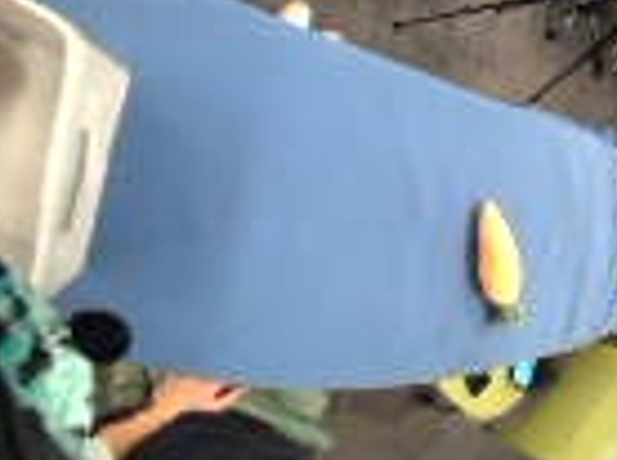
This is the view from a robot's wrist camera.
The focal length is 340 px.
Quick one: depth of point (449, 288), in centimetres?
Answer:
Approximately 49.4 cm.
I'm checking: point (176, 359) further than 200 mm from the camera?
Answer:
yes
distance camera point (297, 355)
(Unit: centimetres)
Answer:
I'd estimate 44.5 cm.
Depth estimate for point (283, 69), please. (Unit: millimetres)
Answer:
Roughly 357 mm from the viewpoint.
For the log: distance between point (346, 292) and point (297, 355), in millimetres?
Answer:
About 101 mm apart.
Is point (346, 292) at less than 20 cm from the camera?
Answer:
no
